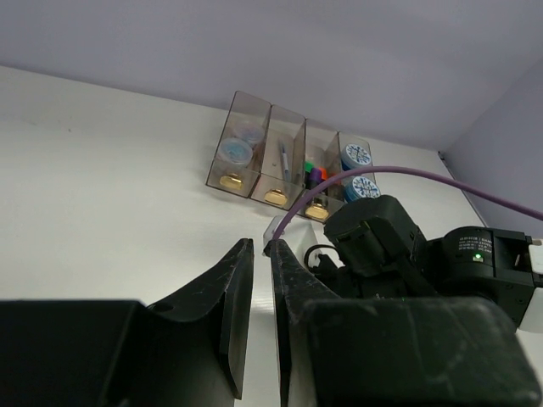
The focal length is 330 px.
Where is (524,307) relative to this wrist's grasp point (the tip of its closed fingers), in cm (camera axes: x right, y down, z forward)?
(20.4, 6.2, 11.0)

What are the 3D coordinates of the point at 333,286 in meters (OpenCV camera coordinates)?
(0.064, 0.083, 0.356)

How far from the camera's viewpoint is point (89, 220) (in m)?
0.454

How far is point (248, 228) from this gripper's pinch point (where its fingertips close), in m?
0.401

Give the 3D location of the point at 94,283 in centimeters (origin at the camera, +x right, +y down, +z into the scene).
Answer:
(-22.2, 9.3, 40.8)

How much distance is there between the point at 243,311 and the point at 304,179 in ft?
1.664

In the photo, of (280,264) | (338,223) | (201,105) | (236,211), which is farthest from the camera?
(201,105)

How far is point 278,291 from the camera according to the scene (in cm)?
8.7

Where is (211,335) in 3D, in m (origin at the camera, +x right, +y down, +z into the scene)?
(-0.012, 0.024, 0.063)

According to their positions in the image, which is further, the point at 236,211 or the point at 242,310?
the point at 236,211

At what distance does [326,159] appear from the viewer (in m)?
0.735

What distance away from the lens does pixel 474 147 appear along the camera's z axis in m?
0.919

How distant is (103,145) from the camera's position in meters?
0.540

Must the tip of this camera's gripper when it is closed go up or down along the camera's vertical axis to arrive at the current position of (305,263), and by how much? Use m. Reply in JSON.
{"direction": "down", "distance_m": 0.046}

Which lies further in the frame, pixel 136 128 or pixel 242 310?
pixel 136 128

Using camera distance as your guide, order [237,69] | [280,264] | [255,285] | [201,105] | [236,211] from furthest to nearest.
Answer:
[201,105], [237,69], [236,211], [255,285], [280,264]

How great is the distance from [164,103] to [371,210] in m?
0.523

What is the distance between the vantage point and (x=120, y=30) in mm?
559

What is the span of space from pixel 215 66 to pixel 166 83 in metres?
0.102

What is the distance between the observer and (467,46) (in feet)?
2.348

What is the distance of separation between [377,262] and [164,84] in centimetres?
55.6

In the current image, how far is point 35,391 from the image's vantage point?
29 mm

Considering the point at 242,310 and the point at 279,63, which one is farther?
the point at 279,63

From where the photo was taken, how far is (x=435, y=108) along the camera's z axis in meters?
0.849

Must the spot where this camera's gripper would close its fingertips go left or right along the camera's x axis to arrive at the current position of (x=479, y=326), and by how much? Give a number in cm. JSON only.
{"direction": "right", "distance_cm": 2.6}

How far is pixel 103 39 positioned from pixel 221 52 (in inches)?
7.97
